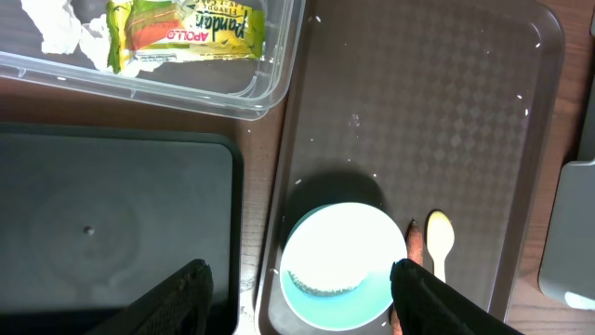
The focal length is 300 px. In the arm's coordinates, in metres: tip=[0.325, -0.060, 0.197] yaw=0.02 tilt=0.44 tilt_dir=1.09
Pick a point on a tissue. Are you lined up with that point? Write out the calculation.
Tissue: pixel (60, 27)
Where the gripper would land: (252, 186)
Offset right in the image ~ -0.149 m
Offset up in the image ~ 0.129 m
Image right, in the arm's axes = (cos(yaw), sin(yaw)) = (cos(0.02), sin(0.02)) = (1.000, 0.020)
Image up, in the arm's axes = (-sin(yaw), cos(yaw)) = (-0.020, 1.000)
Move = offset right * image right + offset up * image up = -0.149 * (1.000, 0.020) + 0.129 * (-0.020, 1.000) = (-0.152, 0.126) m
Target = tip + move = (0.325, -0.060) + (-0.152, 0.126) = (0.173, 0.066) m
Distance to move = sqrt((-0.152)**2 + 0.126**2) = 0.197 m
Lined up (within 0.02 m)? 0.197 >= 0.02, so no
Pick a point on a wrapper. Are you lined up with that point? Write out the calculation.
Wrapper: pixel (186, 27)
Where the gripper would land: (252, 186)
Offset right in the image ~ -0.055 m
Offset up in the image ~ 0.135 m
Image right, in the arm's axes = (cos(yaw), sin(yaw)) = (cos(0.02), sin(0.02)) = (1.000, 0.020)
Image up, in the arm's axes = (-sin(yaw), cos(yaw)) = (-0.020, 1.000)
Move = offset right * image right + offset up * image up = -0.055 * (1.000, 0.020) + 0.135 * (-0.020, 1.000) = (-0.058, 0.134) m
Target = tip + move = (0.325, -0.060) + (-0.058, 0.134) = (0.267, 0.074) m
Distance to move = sqrt((-0.058)**2 + 0.134**2) = 0.146 m
Lined up (within 0.02 m)? 0.146 >= 0.02, so no
